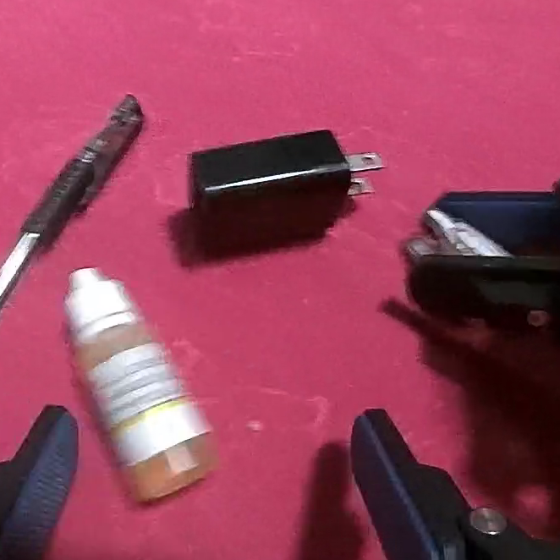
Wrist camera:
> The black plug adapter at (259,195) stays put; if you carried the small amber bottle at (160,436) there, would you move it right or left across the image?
right
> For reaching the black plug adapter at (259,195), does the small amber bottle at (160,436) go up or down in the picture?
up
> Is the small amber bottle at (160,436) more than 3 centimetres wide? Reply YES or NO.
NO
